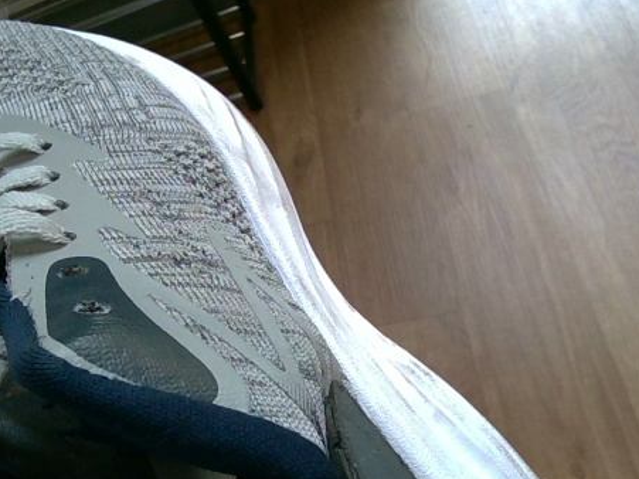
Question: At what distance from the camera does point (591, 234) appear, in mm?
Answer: 600

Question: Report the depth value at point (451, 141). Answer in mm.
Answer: 694

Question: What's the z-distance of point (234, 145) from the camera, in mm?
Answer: 160

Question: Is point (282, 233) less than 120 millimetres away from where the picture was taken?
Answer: no

